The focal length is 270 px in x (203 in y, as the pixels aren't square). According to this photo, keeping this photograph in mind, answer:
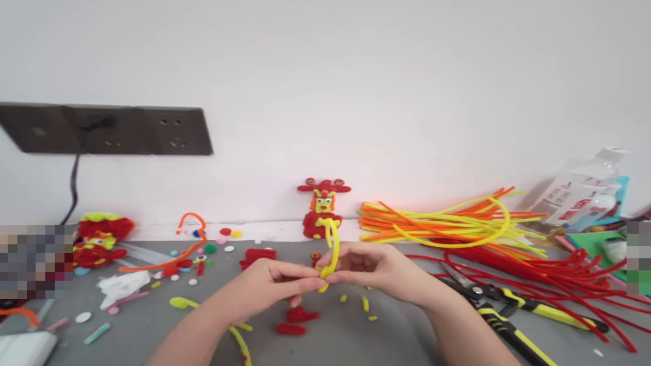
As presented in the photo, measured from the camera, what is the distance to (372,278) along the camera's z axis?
0.270 m

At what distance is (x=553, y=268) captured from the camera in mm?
409

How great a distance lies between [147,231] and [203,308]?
0.318 m

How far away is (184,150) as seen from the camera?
1.285 feet

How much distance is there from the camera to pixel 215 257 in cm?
39.6

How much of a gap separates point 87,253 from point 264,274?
294 millimetres

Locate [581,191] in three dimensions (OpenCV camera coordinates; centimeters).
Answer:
(39.8, 2.2, 44.9)

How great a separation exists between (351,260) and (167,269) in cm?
26.3

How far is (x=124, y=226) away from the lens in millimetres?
419

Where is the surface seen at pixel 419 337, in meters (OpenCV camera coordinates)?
(0.109, 0.238, 0.291)

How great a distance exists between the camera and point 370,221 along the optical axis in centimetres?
48.0

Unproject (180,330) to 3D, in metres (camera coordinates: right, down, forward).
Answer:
(-0.128, 0.173, 0.211)

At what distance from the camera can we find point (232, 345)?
0.262m

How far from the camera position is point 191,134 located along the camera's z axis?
1.230 feet

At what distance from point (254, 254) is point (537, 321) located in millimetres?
384

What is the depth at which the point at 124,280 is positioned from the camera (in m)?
0.316

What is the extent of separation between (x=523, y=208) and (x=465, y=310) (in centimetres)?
40.7
